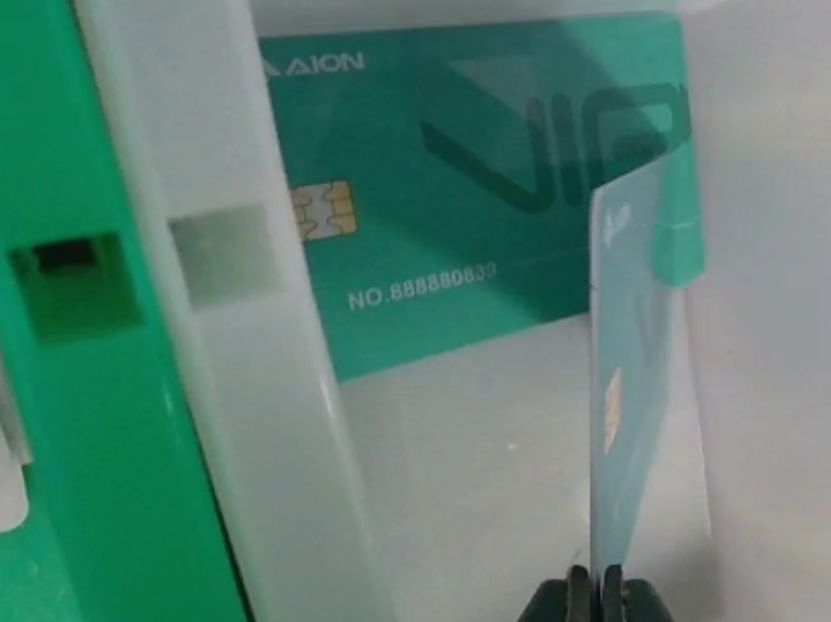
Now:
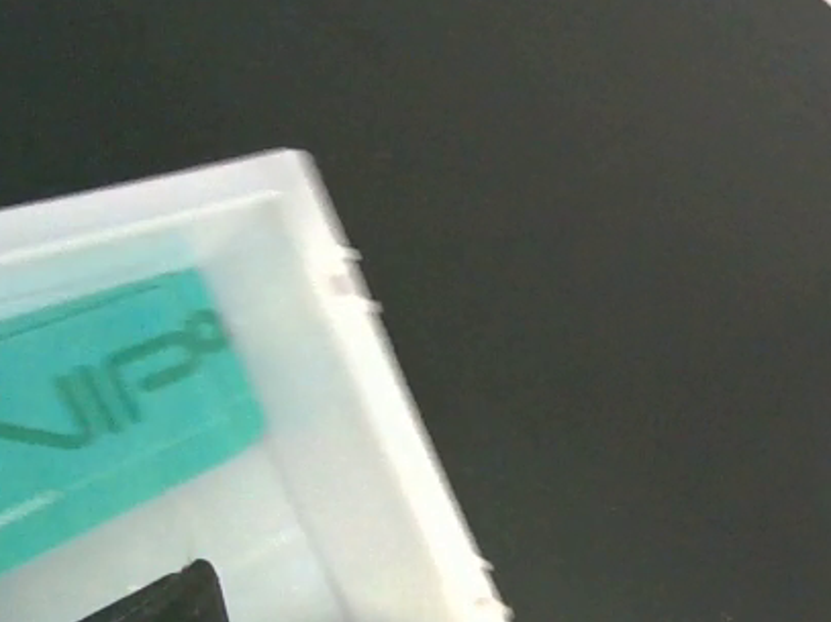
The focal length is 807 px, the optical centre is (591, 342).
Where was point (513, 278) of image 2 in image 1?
out of view
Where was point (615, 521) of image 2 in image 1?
out of view
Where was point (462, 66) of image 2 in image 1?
out of view
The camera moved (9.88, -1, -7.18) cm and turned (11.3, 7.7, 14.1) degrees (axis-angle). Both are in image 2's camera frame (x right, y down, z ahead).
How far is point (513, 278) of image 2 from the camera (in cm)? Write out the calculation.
Match in image 1: out of view, so can't triangulate
Estimated depth ~ 32.7 cm
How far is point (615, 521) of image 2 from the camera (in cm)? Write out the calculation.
Match in image 1: out of view, so can't triangulate
Estimated depth ~ 34.0 cm
